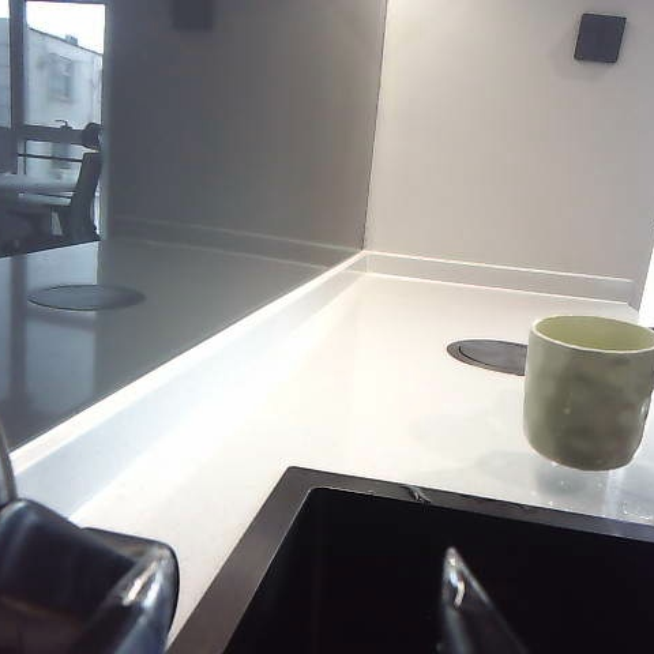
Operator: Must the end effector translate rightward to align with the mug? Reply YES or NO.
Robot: YES
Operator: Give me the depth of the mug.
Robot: roughly 42.2cm
